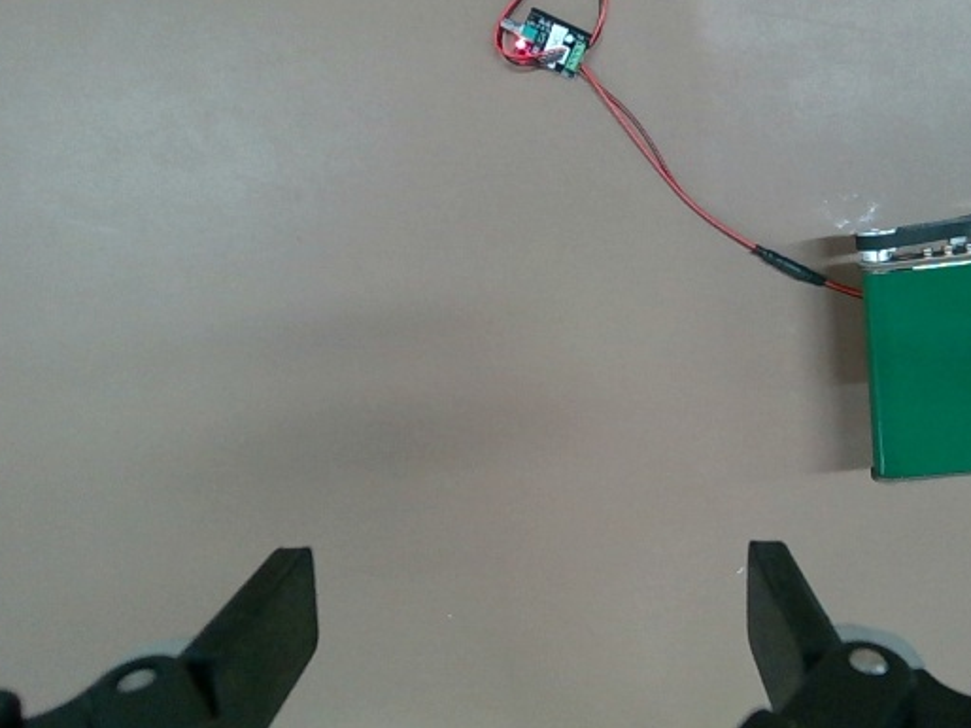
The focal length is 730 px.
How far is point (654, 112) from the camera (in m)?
0.550
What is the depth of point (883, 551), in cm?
59.5
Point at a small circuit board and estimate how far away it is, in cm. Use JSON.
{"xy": [548, 38], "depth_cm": 53.6}
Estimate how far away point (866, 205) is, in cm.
55.3
